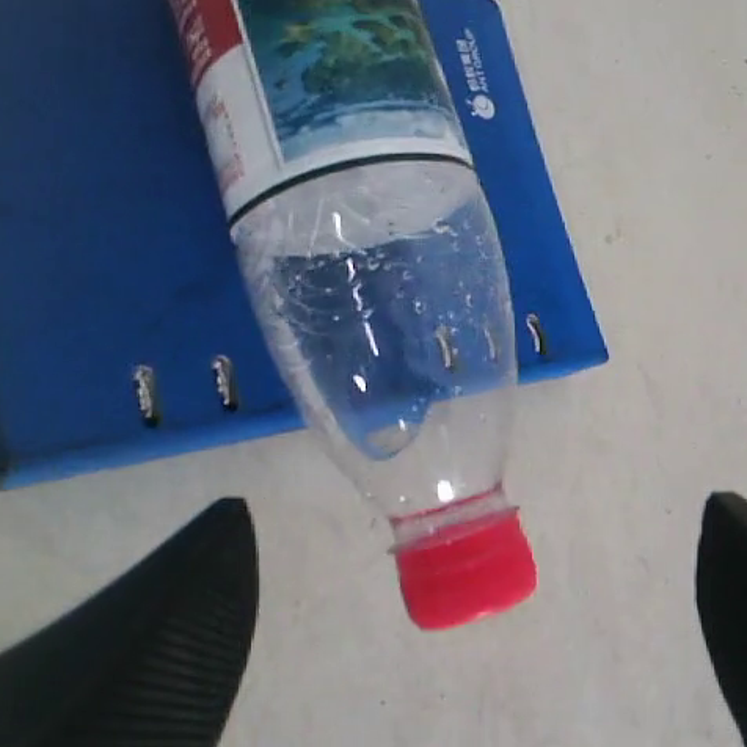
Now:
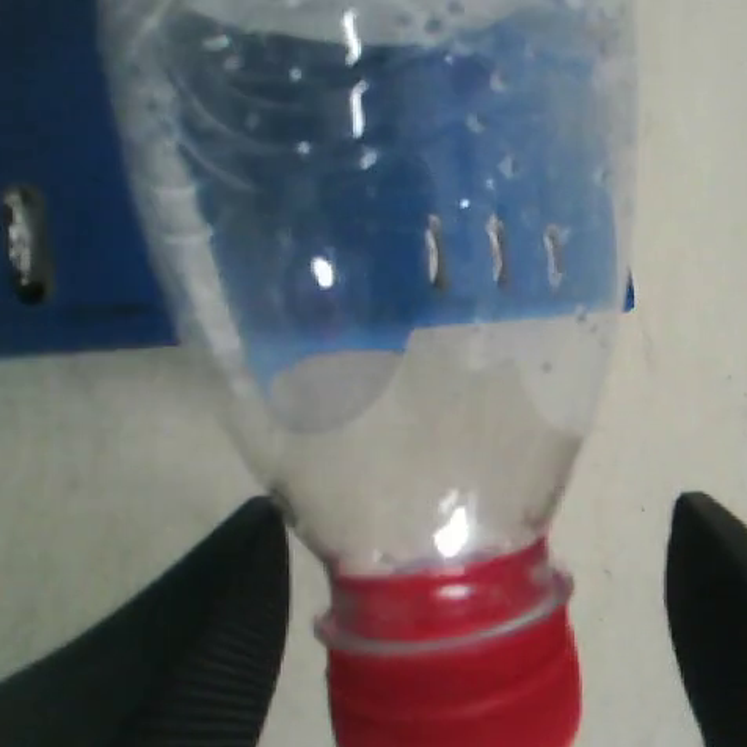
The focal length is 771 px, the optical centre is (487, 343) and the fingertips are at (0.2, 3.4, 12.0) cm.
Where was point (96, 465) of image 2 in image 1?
[272, 504]
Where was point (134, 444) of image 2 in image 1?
[290, 490]
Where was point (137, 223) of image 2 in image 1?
[274, 365]
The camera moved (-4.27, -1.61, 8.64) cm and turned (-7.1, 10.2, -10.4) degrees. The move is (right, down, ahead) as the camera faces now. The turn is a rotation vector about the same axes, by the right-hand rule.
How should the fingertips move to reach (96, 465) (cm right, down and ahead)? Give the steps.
In image 1: (272, 504)
Lens distortion: small
With the camera's turn undone = (272, 504) rotated by (7.1, -10.2, 10.4) degrees = (101, 358)
Parallax in y = 358 - 465 = -107 px
Pixels from centre = 358 - 343 = 15 px
Depth = (focal length * move down - pixels from centre * move ahead) / parallax = (771 * (-1.61) - 15 * 8.64) / (-107) = (-1241.31 - 129.6) / (-107) = -1370.91 / (-107) = 12.8 cm
Right of the camera = (x - centre x) * depth / focal length = (96 - 487) * 12.8 / 771 = -6.5 cm
Down from the camera = (y - centre y) * depth / focal length = (465 - 343) * 12.8 / 771 = 2.0 cm
Offset = (right, down, depth) - fingertips = (-6.5, 2.0, 12.8) - (0.2, 3.4, 12.0) = (-6.7, -1.4, 0.8) cm
Between the fingers? no
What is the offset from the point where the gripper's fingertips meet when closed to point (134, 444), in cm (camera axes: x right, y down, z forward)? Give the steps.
In image 1: (290, 490)
Lens distortion: small
With the camera's turn undone = (290, 490) rotated by (7.1, -10.2, 10.4) degrees = (123, 347)
Parallax in y = 347 - 444 = -97 px
Pixels from centre = 347 - 343 = 4 px
Depth = (focal length * move down - pixels from centre * move ahead) / parallax = (771 * (-1.61) - 4 * 8.64) / (-97) = (-1241.31 - 34.56) / (-97) = -1275.87 / (-97) = 13.2 cm
Right of the camera = (x - centre x) * depth / focal length = (134 - 487) * 13.2 / 771 = -6.0 cm
Down from the camera = (y - centre y) * depth / focal length = (444 - 343) * 13.2 / 771 = 1.7 cm
Offset = (right, down, depth) - fingertips = (-6.0, 1.7, 13.2) - (0.2, 3.4, 12.0) = (-6.2, -1.7, 1.2) cm
Between the fingers? no
